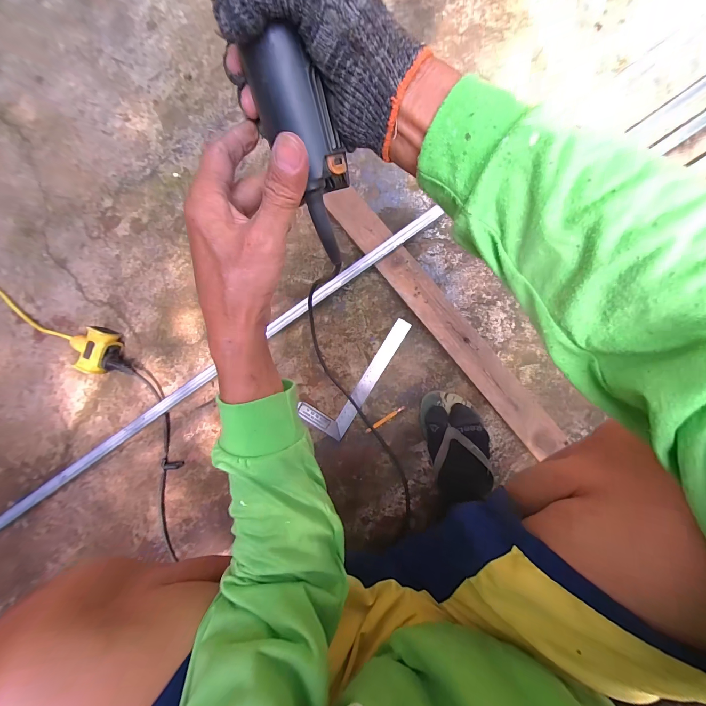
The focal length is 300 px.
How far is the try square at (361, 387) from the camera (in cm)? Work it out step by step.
Edges: (399, 318), (326, 435)
Real size across the view ≈ 25.5 cm
Size in the image = √((399 - 326)² + (435 - 318)²) = 138 px
Depth = focal length · real size / size in the image = 300 · 25.5 / 138 = 55.4 cm
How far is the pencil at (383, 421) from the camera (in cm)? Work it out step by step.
Edges: (366, 432), (405, 407)
Real size across the view ≈ 8.5 cm
Size in the image = √((405 - 366)² + (432 - 407)²) = 46 px
Depth = focal length · real size / size in the image = 300 · 8.5 / 46 = 55.4 cm
